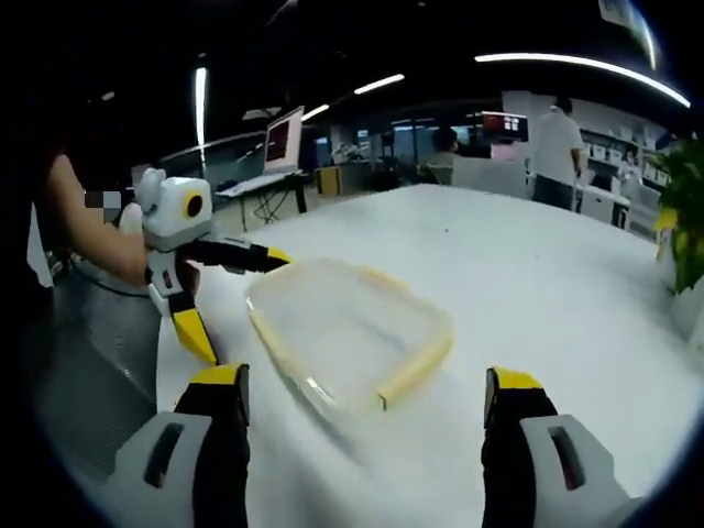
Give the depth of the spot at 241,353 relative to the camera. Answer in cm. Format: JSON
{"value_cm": 22.8}
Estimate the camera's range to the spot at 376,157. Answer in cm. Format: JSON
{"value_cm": 485.0}
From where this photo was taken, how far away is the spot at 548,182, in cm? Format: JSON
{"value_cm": 139.3}
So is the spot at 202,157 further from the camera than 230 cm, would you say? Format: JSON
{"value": true}
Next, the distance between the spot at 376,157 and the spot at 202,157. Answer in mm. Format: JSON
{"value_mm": 4225}
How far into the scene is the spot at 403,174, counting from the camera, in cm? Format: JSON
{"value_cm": 474.0}
